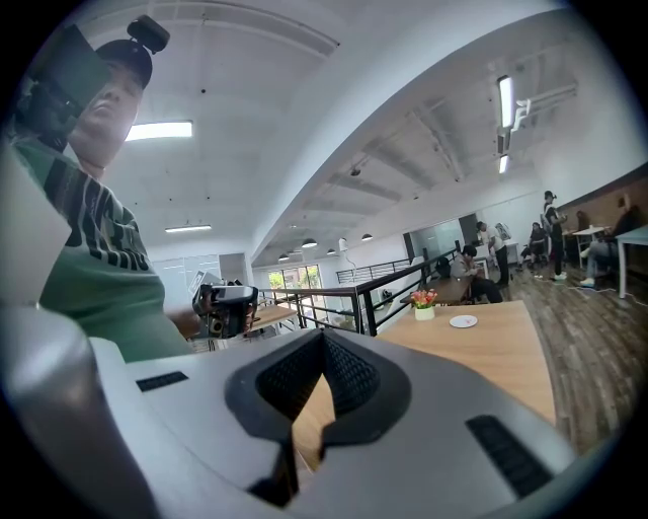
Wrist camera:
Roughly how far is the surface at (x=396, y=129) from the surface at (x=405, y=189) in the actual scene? 351.3 cm.
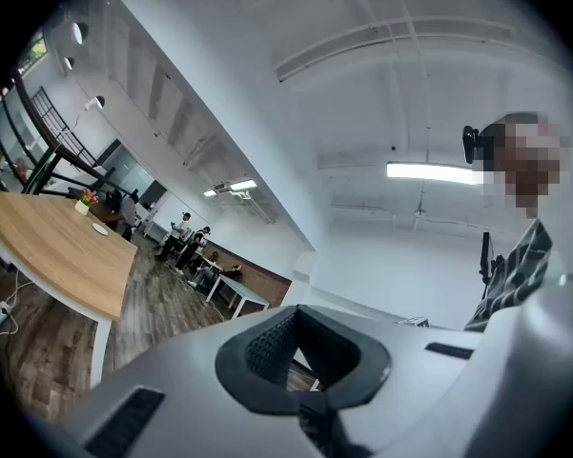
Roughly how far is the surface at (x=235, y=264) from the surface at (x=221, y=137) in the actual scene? 388.8 cm.
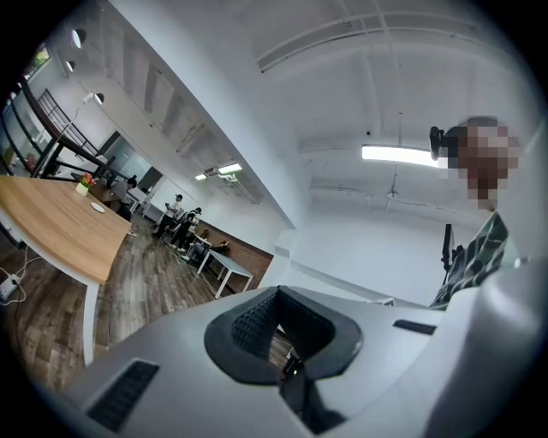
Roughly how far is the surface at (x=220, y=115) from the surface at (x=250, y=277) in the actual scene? 325.9 cm.
